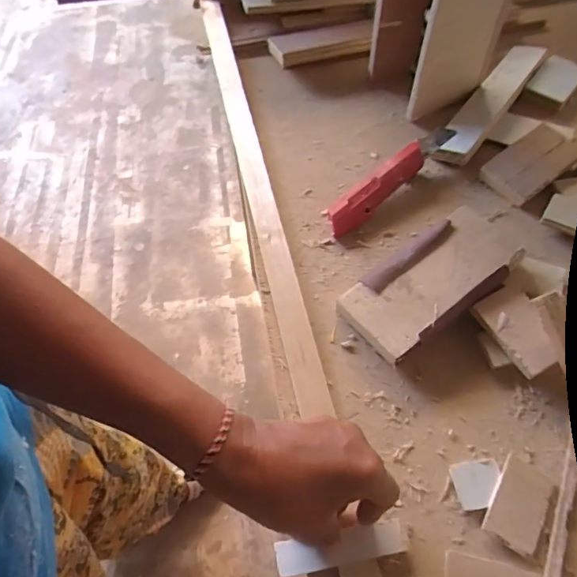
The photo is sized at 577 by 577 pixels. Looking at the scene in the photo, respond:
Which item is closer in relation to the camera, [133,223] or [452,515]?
[452,515]

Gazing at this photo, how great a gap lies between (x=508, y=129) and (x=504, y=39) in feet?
0.562

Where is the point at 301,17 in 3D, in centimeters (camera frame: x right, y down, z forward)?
(1.6, -34.7, 60.5)

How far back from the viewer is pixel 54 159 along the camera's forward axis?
5.648 feet

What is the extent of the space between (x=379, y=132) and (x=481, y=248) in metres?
0.186

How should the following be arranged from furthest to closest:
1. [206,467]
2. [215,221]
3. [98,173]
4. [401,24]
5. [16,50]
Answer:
[16,50], [98,173], [215,221], [401,24], [206,467]

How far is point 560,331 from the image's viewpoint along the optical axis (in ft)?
1.159

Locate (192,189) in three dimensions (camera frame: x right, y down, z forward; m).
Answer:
(-0.324, -0.334, 1.601)

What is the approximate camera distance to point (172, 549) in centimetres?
103.1

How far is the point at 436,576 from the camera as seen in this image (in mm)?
297

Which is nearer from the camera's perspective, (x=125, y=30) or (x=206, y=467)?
(x=206, y=467)

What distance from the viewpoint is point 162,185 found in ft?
5.337

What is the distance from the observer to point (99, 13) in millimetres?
2124

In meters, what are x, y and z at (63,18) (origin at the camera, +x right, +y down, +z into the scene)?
(-1.041, -1.249, 2.185)

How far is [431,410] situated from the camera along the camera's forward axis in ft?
1.164

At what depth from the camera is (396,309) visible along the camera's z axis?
37.8 centimetres

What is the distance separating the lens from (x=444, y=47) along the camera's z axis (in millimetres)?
462

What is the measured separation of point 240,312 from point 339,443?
1.094 m

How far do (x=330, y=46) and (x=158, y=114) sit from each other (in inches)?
55.50

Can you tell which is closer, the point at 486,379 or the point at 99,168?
the point at 486,379

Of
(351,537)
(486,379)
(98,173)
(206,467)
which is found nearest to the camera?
(206,467)

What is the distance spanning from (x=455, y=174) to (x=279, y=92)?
0.736ft

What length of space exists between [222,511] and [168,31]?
1.905 meters
